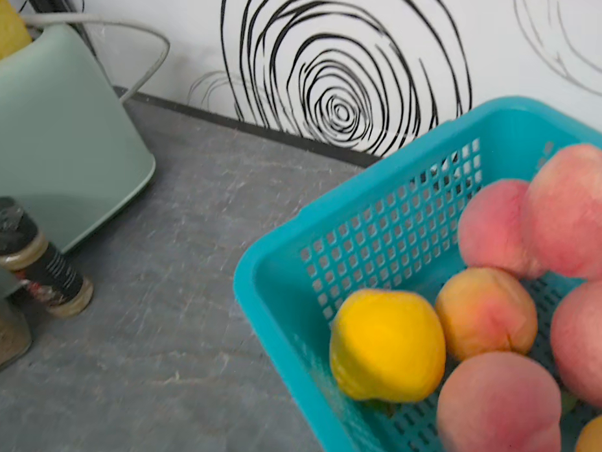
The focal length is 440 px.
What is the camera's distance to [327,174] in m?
0.482

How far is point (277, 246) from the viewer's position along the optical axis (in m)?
0.283

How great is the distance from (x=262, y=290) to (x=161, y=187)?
0.979 feet

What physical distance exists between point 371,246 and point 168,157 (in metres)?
0.331

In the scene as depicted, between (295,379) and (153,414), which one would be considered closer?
(295,379)

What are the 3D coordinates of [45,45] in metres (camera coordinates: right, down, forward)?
(-0.210, -0.140, 0.408)

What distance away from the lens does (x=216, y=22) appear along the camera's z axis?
0.554 m

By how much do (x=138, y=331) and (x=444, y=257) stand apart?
0.898 ft

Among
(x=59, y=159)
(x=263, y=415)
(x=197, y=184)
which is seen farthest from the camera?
(x=197, y=184)

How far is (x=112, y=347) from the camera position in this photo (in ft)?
1.296

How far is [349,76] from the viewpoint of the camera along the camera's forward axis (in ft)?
1.591

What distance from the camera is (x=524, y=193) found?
11.75 inches

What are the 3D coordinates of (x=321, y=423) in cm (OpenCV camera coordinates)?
(1.0, 8.8, 20.2)

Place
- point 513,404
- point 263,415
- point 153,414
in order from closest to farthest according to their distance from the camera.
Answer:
point 513,404
point 263,415
point 153,414

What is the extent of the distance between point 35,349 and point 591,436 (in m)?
0.438

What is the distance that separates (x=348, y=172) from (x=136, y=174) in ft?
0.740

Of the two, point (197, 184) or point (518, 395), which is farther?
point (197, 184)

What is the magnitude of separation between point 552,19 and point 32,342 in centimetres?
51.5

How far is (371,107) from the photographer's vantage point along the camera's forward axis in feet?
1.611

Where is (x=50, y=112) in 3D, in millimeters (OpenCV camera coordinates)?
(-211, -89, 414)

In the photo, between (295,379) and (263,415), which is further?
(263,415)

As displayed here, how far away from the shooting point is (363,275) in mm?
329

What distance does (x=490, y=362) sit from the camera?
0.763 feet
